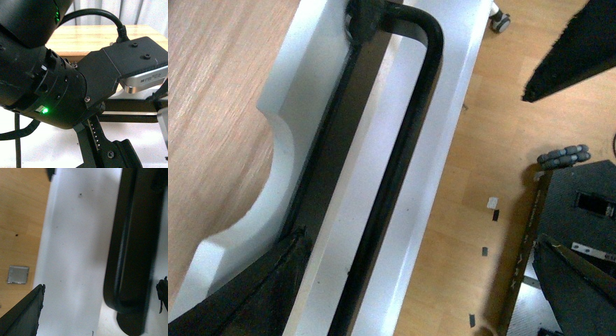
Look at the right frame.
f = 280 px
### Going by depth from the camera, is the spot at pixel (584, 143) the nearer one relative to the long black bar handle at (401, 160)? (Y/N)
N.

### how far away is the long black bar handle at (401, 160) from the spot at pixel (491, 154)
About 95.9 cm.

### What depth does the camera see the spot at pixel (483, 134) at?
Somewhere near 100.3 cm.

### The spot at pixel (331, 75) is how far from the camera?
9.7 cm, roughly.

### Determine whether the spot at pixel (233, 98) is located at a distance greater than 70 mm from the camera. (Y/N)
Y.

